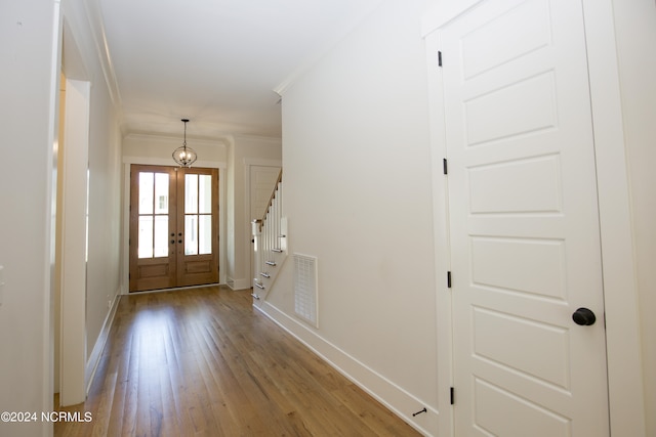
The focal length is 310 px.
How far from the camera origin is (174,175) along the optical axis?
6.19m

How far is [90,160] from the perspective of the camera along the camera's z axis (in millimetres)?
2582

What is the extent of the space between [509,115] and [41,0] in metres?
2.21

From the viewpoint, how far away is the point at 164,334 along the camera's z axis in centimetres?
369

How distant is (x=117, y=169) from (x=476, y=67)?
5254 mm

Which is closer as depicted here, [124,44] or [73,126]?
[73,126]

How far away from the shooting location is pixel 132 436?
1907 millimetres

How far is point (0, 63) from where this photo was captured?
1.12 meters

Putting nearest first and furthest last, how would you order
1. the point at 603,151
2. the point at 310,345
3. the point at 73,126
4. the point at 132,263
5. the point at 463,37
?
the point at 603,151, the point at 463,37, the point at 73,126, the point at 310,345, the point at 132,263

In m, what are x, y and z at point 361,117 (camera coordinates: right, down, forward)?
(0.27, -0.82, 2.52)

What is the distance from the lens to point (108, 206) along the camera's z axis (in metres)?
3.79

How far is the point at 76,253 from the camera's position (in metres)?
2.27

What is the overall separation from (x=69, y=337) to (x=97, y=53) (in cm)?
246

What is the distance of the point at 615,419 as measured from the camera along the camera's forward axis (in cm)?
117

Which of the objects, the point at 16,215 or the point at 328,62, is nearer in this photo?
the point at 16,215

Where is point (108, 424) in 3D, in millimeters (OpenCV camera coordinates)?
(-1431, 1341, 2023)

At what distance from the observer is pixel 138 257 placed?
5906 millimetres

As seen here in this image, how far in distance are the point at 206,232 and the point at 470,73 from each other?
233 inches

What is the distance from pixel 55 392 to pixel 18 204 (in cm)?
199

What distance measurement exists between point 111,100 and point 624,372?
5184 mm

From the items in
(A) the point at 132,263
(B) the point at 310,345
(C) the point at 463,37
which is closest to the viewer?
(C) the point at 463,37

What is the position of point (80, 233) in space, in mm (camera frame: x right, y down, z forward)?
(-1830, 114, 2299)

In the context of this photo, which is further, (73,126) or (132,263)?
(132,263)
